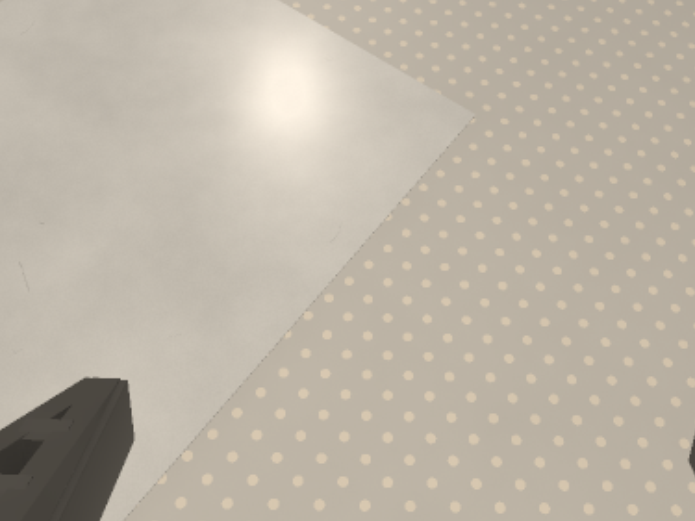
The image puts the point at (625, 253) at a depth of 33.5cm.
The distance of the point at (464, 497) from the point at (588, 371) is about 7.0cm.
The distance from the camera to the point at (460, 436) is 29.6cm.
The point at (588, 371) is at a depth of 30.9cm.
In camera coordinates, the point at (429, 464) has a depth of 29.1cm.
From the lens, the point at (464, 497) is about 28.6cm away.
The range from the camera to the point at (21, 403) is 29.9cm.
